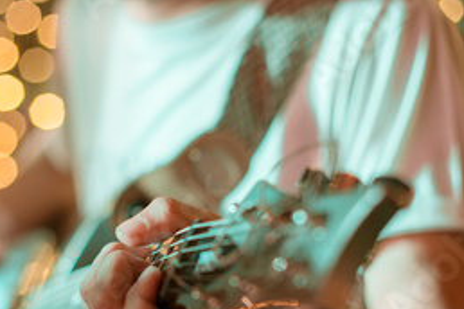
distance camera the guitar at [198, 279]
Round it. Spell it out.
Seventy-six centimetres.
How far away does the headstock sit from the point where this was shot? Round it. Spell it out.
Seventy centimetres.
